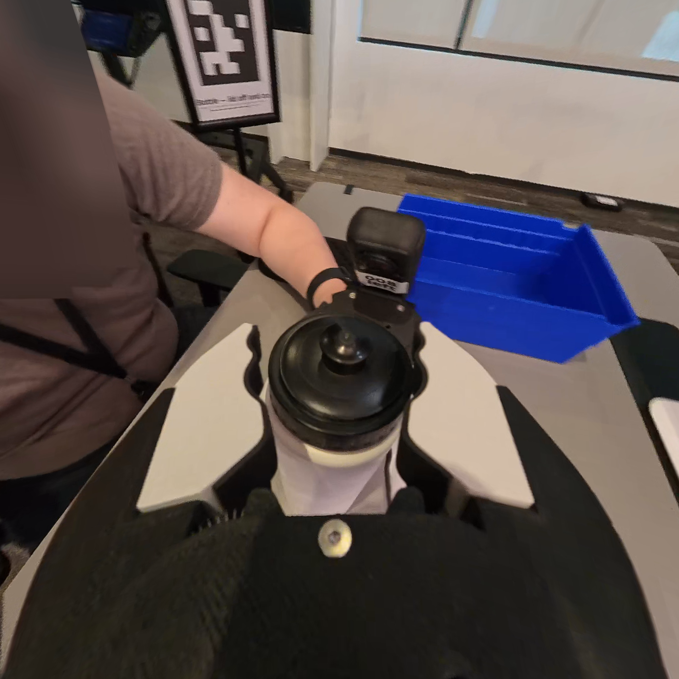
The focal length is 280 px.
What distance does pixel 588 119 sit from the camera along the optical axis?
6.814 feet

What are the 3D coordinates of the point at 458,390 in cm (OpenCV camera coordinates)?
(3.7, 1.6, 8.8)

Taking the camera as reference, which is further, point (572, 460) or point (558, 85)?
point (558, 85)

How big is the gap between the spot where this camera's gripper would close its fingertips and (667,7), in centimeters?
317.1

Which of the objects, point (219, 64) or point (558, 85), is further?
point (558, 85)

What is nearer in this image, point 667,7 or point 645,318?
point 645,318

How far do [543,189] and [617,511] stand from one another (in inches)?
119.90

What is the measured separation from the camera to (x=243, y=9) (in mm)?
627

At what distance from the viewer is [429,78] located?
213.1 centimetres

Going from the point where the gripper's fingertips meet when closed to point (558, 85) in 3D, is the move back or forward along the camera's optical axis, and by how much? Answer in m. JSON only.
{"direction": "forward", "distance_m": 1.849}

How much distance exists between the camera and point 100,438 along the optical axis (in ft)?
1.31

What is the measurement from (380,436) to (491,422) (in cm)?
5.0

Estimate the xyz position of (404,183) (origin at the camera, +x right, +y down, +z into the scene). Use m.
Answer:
(0.544, -1.315, 2.400)

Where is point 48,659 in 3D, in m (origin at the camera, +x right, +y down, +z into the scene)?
(-0.041, 0.046, 0.041)

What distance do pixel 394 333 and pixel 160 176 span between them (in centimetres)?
32.8

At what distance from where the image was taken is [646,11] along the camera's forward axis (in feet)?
5.64

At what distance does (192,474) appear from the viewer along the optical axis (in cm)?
6.5

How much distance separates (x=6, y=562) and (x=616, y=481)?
2.251 feet

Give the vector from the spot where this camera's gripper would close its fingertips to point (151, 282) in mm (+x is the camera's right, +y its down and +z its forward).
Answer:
(-269, -76, 264)

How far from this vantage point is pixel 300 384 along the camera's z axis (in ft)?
0.38

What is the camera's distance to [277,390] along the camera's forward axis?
0.386ft

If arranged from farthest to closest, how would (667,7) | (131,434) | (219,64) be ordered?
(667,7), (219,64), (131,434)

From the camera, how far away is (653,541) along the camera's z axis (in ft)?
0.89

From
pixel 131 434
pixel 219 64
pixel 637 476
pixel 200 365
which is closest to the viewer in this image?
pixel 131 434

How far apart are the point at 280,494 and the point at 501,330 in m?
0.33

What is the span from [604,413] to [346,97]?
9.479 ft

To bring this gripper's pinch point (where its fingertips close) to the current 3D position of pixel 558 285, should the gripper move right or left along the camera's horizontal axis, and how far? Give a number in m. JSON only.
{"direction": "right", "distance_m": 0.349}
